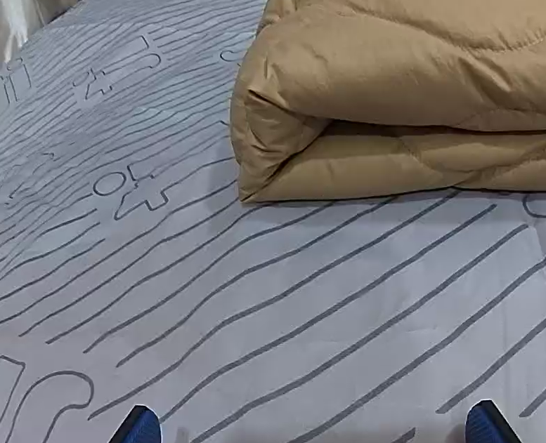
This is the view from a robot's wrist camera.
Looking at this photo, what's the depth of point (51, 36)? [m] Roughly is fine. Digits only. 0.58
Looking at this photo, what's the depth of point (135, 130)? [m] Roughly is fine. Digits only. 0.36
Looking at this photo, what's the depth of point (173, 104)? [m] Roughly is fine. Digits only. 0.38
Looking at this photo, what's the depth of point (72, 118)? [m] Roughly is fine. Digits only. 0.45
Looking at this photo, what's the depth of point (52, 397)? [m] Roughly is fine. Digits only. 0.16
